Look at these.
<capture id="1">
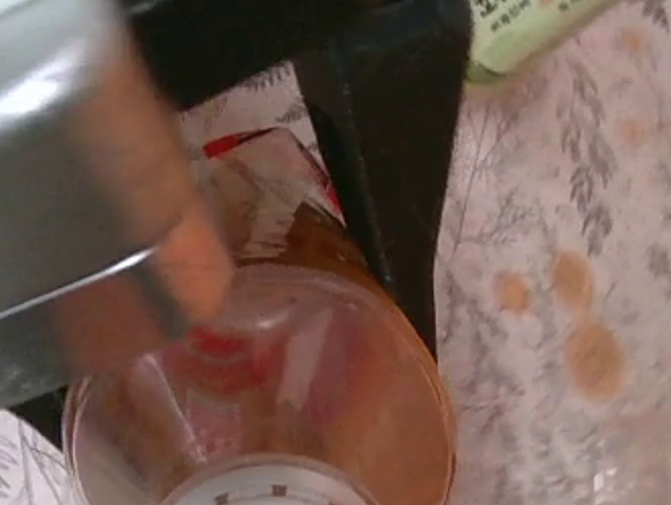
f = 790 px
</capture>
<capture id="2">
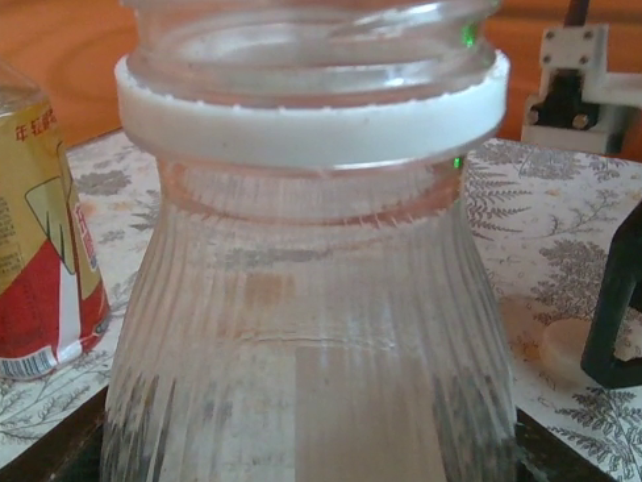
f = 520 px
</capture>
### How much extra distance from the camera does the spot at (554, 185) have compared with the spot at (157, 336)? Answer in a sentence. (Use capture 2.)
The camera's distance to the spot at (554, 185) is greater than its distance to the spot at (157, 336) by 15.7 inches.

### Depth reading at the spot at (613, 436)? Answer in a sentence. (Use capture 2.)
The spot at (613, 436) sits 9.5 inches from the camera.

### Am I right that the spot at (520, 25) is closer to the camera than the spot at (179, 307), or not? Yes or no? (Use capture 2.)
No

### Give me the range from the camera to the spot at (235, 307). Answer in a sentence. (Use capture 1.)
In camera coordinates, the spot at (235, 307) has a depth of 4.5 inches.

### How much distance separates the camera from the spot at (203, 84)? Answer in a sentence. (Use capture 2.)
The image puts the spot at (203, 84) at a depth of 2.4 inches.

